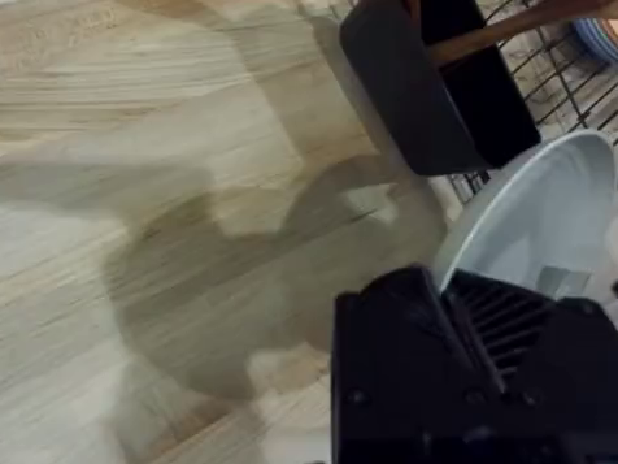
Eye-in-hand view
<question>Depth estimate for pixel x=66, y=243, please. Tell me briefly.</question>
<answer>Pixel x=66, y=243 has a depth from the camera of 323 millimetres.</answer>
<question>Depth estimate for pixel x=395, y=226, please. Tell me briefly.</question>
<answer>Pixel x=395, y=226 has a depth from the camera of 428 millimetres.</answer>
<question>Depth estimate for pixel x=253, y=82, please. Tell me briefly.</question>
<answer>Pixel x=253, y=82 has a depth from the camera of 381 millimetres.</answer>
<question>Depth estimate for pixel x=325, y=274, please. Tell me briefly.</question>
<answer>Pixel x=325, y=274 has a depth from the camera of 398 millimetres.</answer>
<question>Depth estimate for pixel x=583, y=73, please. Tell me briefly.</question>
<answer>Pixel x=583, y=73 has a depth from the camera of 536 millimetres.</answer>
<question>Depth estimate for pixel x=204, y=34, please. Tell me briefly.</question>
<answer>Pixel x=204, y=34 has a depth from the camera of 367 millimetres.</answer>
